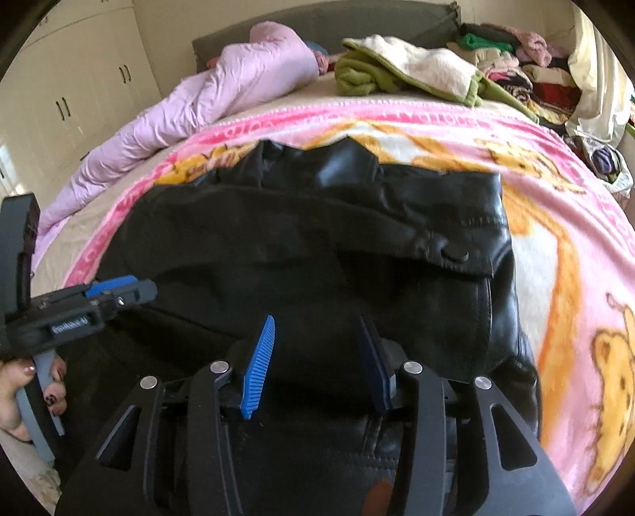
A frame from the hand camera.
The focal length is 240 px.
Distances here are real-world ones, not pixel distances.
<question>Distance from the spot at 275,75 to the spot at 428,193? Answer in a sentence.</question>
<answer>The spot at 428,193 and the spot at 275,75 sit about 846mm from each other.</answer>
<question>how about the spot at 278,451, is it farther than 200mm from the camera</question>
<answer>No</answer>
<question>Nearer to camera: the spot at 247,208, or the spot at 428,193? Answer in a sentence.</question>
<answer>Comparing how far the spot at 247,208 and the spot at 428,193 are from the camera, the nearer is the spot at 428,193.</answer>
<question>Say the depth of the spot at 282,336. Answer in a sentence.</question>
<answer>Judging by eye, the spot at 282,336 is 141mm from the camera.</answer>
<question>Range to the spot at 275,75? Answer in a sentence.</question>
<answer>From where the picture was taken, the spot at 275,75 is about 696mm away.</answer>
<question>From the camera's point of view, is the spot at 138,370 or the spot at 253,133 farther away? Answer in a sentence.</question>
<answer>Comparing the spot at 138,370 and the spot at 253,133, the more distant object is the spot at 253,133.</answer>
